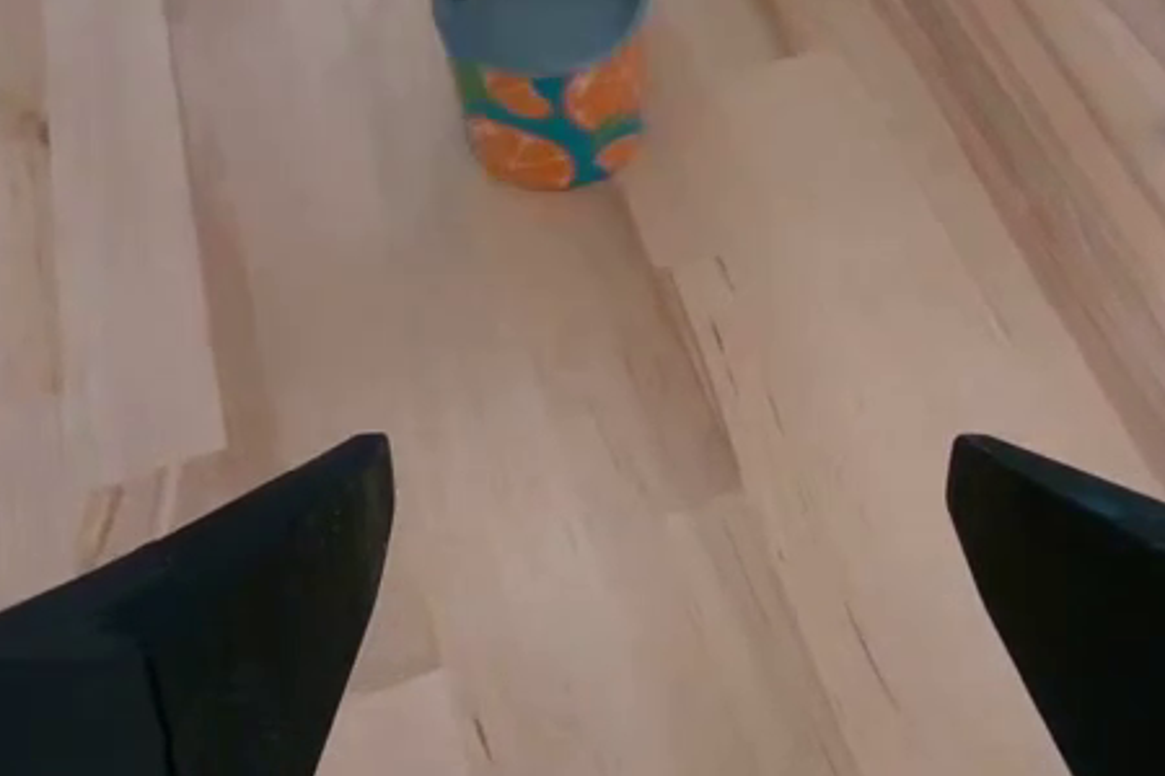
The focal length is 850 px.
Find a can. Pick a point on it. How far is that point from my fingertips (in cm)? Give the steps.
Where the fingertips would meet: at (690, 465), depth: about 10.9 cm
Can: at (539, 34), depth: about 24.0 cm
Ahead = object depth - fingertip depth = 24.0 - 10.9 = 13.1 cm
Right of the fingertips: about -3.0 cm
Down from the fingertips: about -10.0 cm
Straight-line distance = sqrt(ahead^2 + right^2 + down^2) = sqrt(13.1^2 + (-3.0)^2 + (-10.0)^2) = 16.8 cm
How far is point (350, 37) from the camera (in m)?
0.311
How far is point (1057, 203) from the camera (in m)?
0.274
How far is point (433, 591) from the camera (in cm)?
22.9
